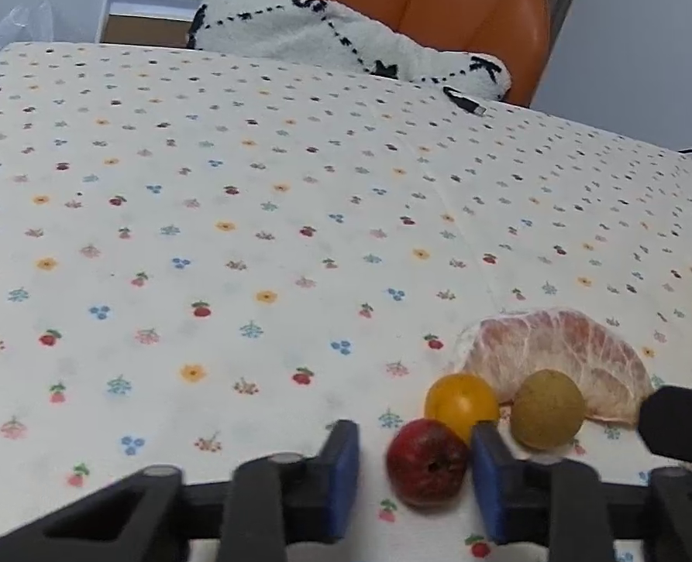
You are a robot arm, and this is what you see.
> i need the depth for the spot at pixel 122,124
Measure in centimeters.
31.4 cm
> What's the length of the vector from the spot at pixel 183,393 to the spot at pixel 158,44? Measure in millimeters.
1523 mm
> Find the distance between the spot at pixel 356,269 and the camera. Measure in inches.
9.9 in
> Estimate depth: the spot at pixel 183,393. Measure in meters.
0.178 m
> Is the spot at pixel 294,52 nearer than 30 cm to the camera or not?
Nope
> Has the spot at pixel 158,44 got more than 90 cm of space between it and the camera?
Yep
